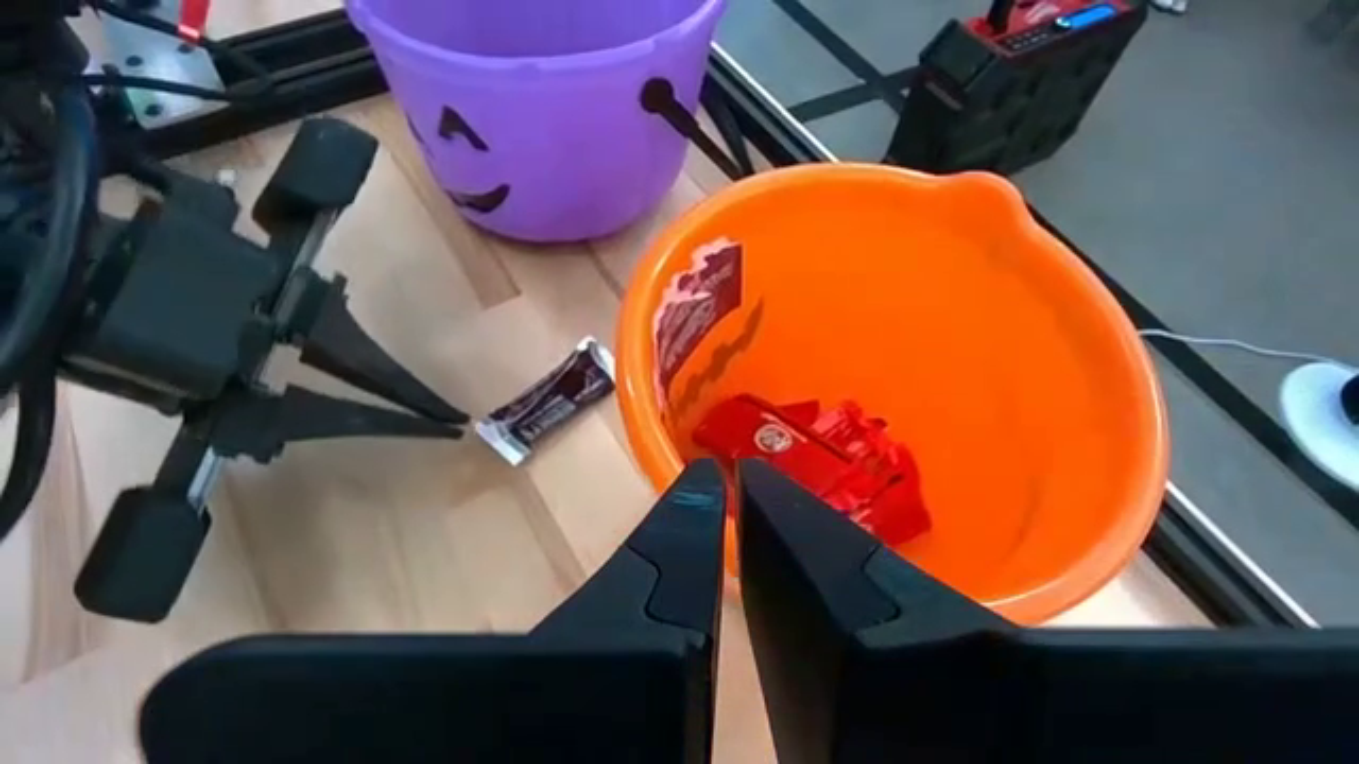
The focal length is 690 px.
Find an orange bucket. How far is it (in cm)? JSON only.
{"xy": [1064, 404], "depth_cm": 23.6}
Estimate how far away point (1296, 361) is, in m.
1.449
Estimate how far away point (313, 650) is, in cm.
3.3
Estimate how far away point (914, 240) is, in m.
0.265
